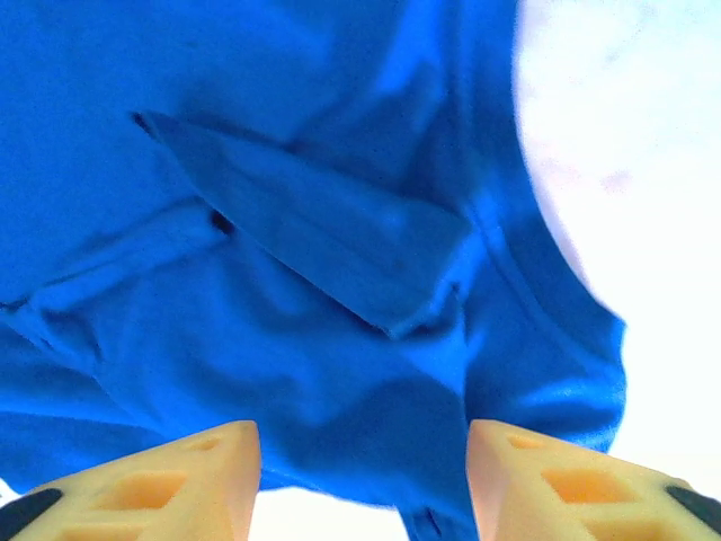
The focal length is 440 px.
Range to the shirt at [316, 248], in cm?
About 17.2cm.
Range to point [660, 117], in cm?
About 15.9cm.
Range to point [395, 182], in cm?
About 17.2cm.
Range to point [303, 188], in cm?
About 17.2cm.
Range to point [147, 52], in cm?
About 17.6cm.
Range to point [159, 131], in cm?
About 17.8cm.
